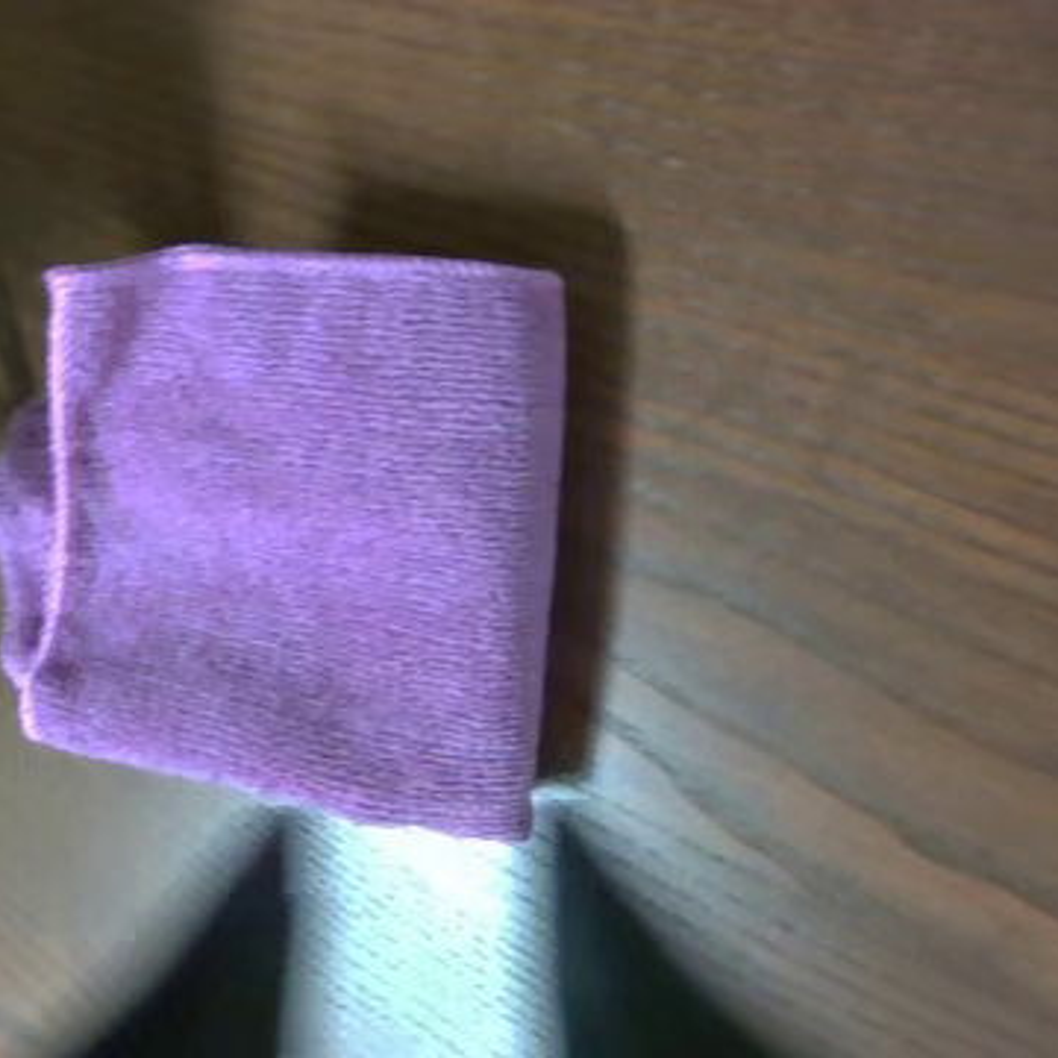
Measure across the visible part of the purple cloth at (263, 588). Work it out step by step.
Physical size ≈ 12.0 cm
Endpoints: (247, 789), (290, 253)
Size in the image = √((290 − 247)² + (789 − 253)²) = 538 px
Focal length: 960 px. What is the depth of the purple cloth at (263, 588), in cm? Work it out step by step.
Distance from the camera = focal length × physical size ÷ size in the image = 960 × 12.0 ÷ 538 = 21.4 cm
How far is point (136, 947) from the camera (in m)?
0.307
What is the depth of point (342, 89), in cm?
23.9
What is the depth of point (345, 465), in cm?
20.6
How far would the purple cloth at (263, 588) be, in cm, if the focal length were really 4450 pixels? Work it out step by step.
Distance from the camera = focal length × physical size ÷ size in the image = 4450 × 12.0 ÷ 538 = 99.3 cm
